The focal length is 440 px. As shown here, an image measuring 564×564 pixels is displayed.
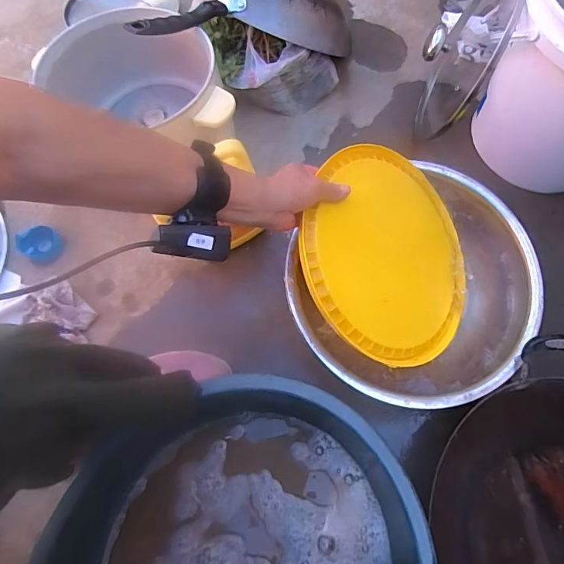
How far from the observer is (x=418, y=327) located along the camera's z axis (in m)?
0.596

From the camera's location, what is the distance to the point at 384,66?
882 millimetres

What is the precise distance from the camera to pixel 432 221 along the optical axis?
0.646 meters

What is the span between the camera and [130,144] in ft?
1.148

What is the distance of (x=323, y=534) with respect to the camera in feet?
1.902

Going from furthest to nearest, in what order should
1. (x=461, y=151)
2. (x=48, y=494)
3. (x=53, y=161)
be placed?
1. (x=461, y=151)
2. (x=48, y=494)
3. (x=53, y=161)

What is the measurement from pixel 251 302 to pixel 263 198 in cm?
28.2

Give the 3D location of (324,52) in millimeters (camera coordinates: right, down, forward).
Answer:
(78, -418, 722)

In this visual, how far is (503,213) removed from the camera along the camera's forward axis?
0.634m

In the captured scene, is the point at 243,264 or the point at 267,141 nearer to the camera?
the point at 243,264

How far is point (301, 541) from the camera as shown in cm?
58.0

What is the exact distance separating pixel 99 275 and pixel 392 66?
718 millimetres

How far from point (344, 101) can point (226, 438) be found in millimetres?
668

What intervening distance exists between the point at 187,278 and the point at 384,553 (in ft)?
1.532

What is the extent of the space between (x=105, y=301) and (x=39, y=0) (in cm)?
77.3

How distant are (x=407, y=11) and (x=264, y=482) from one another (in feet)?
3.284

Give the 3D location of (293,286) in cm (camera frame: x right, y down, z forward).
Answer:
(2.1, 0.0, 62.0)

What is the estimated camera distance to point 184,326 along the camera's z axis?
724 millimetres

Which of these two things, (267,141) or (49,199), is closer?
(49,199)

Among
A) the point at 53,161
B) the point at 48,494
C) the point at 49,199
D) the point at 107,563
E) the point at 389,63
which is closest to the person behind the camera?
the point at 53,161

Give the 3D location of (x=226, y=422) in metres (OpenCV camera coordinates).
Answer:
(-0.066, 0.175, 0.628)

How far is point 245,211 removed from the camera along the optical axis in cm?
46.0

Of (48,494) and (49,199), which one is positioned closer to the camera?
(49,199)
